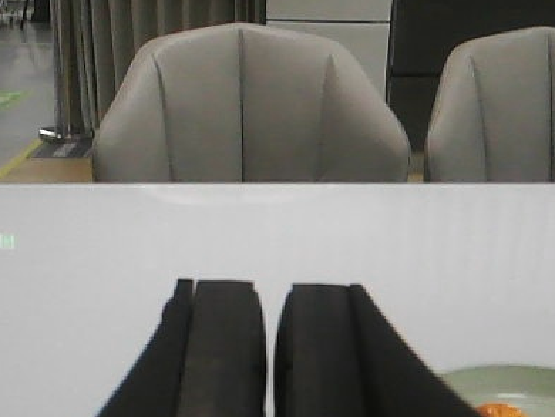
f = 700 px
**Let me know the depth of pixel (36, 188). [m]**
Around 0.833 m.

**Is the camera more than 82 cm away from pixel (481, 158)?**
Yes.

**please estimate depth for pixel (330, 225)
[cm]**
Around 75.3 cm.

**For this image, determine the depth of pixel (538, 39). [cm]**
Around 119.9 cm.

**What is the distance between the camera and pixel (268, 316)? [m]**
Around 0.565 m.

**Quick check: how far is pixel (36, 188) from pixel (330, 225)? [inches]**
Around 14.1 in.

